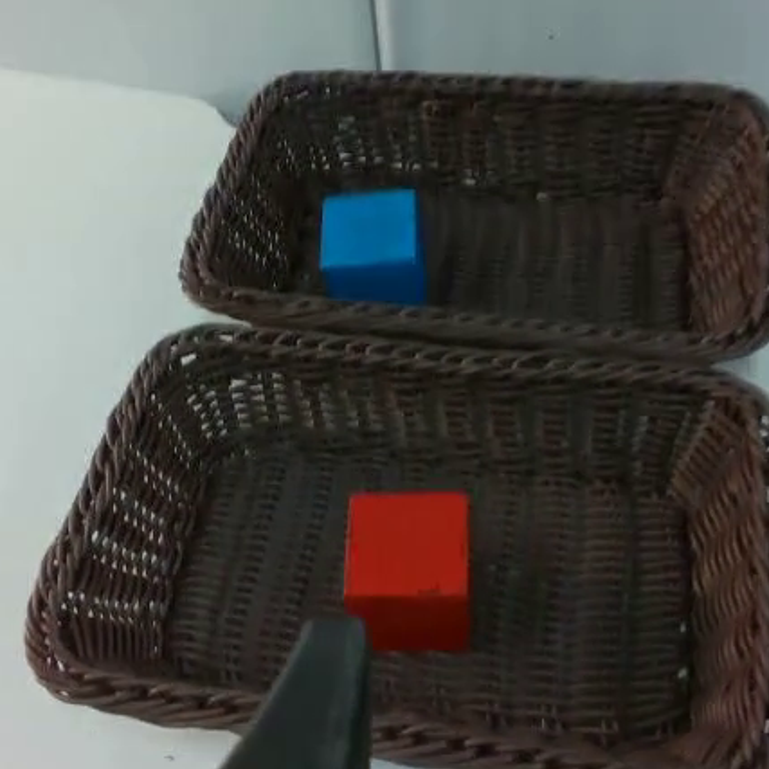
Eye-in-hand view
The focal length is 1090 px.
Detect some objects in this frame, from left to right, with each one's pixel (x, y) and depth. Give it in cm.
blue cube: [370, 242], 55.6 cm
red cube: [407, 573], 43.7 cm

